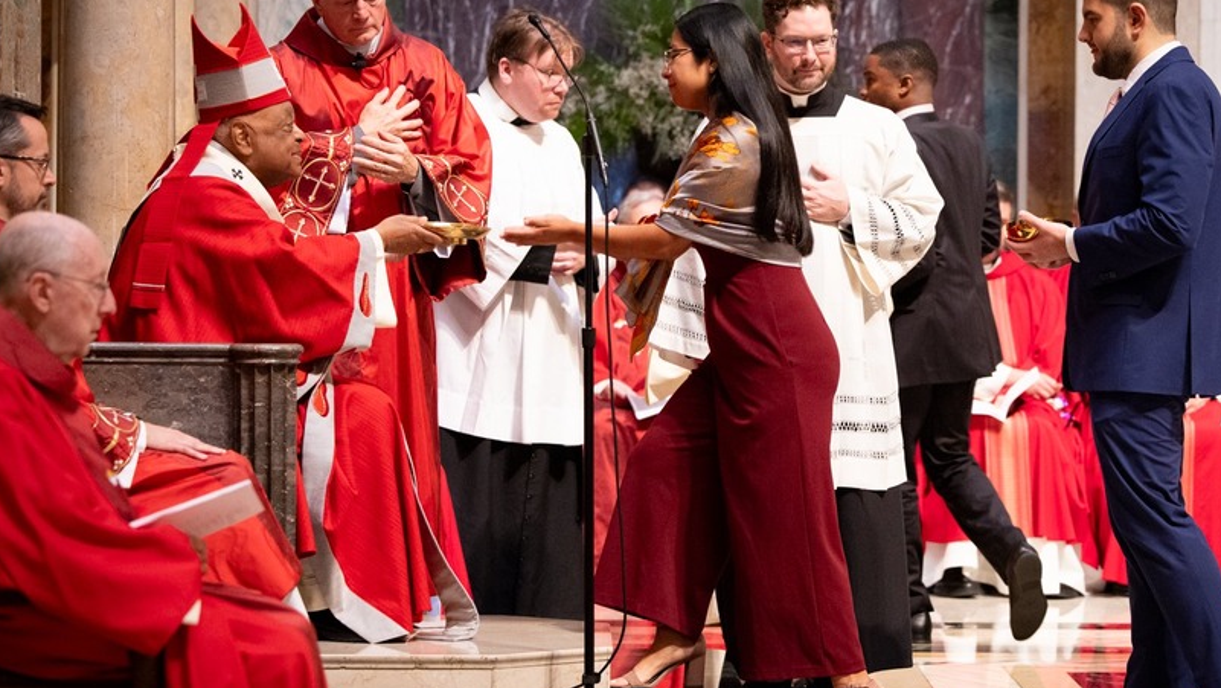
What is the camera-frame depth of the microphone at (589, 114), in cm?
878.9
